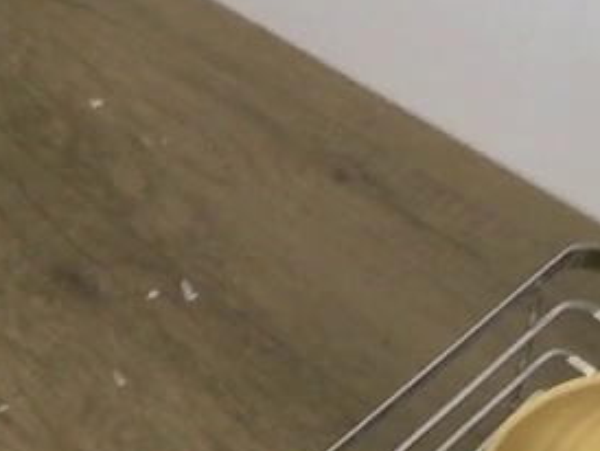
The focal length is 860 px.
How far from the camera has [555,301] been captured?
0.511m

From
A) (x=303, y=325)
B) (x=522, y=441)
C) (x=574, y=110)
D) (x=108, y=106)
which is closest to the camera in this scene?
(x=522, y=441)

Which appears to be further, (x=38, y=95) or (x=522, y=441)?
(x=38, y=95)

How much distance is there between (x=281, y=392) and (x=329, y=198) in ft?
0.511

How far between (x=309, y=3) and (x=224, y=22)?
79 millimetres

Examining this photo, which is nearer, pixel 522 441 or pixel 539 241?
pixel 522 441

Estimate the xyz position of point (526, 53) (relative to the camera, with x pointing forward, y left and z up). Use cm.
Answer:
(54.6, -13.7, 10.5)

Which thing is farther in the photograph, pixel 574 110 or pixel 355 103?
pixel 355 103

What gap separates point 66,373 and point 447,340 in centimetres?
20.7

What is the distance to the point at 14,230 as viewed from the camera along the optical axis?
0.494 m

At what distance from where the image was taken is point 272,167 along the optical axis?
56.5 cm

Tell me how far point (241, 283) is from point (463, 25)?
8.83 inches

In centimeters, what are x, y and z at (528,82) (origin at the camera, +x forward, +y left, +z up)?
(55.4, -14.1, 8.9)

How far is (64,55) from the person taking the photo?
2.063 ft

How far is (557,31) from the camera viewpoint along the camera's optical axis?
1.723ft

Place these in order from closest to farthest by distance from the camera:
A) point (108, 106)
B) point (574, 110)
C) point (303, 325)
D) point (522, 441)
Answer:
point (522, 441) < point (303, 325) < point (574, 110) < point (108, 106)

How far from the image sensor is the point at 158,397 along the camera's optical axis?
425 millimetres

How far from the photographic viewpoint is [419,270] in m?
0.515

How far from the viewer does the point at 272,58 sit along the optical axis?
658 millimetres

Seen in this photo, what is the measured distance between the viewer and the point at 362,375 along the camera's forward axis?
452 mm

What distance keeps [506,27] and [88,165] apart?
0.275 metres

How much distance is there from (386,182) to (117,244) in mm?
182

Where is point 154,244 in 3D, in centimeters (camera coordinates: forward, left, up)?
(50.2, 8.7, -1.1)
